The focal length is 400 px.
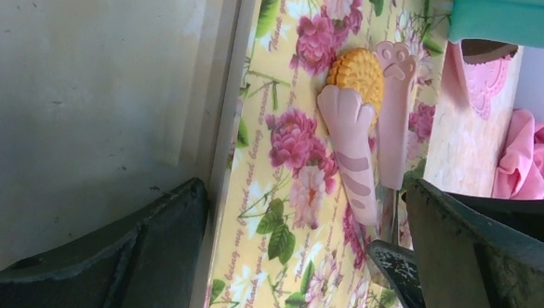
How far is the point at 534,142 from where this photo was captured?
71.5cm

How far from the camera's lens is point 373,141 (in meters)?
0.249

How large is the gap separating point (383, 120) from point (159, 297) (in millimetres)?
176

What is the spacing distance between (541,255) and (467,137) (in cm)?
43.1

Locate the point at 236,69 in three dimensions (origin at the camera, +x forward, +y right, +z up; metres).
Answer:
(0.153, -0.013, 0.032)

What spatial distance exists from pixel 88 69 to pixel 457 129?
400 millimetres

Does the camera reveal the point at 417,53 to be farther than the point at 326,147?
Yes

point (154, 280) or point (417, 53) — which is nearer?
point (154, 280)

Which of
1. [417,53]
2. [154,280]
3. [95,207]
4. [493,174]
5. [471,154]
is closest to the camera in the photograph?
[154,280]

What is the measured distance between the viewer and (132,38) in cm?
12.4

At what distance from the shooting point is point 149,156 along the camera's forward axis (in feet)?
0.448

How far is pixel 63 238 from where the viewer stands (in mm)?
121

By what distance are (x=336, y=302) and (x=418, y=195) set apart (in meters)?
0.149

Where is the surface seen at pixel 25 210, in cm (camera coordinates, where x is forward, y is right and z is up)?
(11.1, -6.5, -1.5)

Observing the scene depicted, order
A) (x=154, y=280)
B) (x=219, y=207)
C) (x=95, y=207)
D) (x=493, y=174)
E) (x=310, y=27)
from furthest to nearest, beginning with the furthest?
(x=493, y=174), (x=310, y=27), (x=219, y=207), (x=95, y=207), (x=154, y=280)

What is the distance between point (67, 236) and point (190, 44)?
0.072 metres

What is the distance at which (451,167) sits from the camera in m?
0.430

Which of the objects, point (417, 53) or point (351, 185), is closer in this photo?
point (351, 185)

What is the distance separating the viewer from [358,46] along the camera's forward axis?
8.61 inches

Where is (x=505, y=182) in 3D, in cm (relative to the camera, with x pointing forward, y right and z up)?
(65.1, 39.5, -4.9)

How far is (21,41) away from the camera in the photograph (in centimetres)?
10.3

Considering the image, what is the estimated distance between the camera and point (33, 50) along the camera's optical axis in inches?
4.14

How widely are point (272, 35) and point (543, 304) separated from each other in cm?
13.6
